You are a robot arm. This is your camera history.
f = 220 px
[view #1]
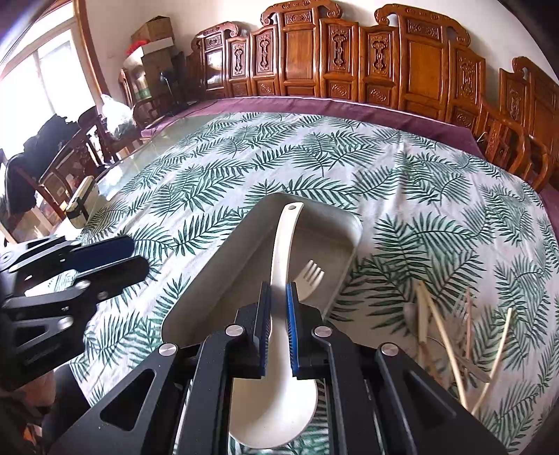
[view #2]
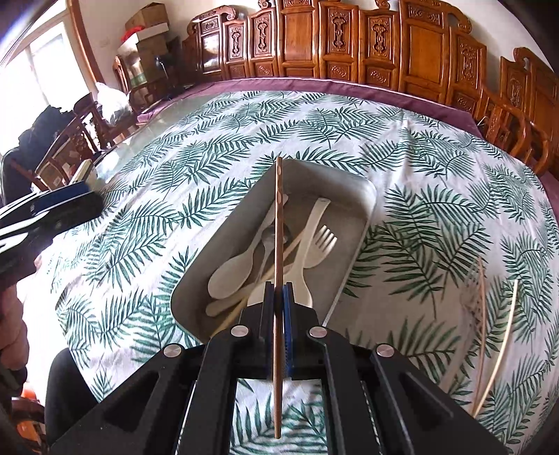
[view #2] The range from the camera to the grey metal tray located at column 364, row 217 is 0.235 metres.
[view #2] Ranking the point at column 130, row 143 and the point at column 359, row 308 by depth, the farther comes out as the point at column 130, row 143.
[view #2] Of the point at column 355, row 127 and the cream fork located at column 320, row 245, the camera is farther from the point at column 355, row 127.
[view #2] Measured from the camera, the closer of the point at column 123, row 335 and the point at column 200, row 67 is the point at column 123, row 335.
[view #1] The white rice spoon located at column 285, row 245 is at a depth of 0.138 metres.
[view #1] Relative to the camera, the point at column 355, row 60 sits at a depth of 0.795 metres.
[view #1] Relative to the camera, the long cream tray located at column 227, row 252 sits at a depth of 0.223 metres.
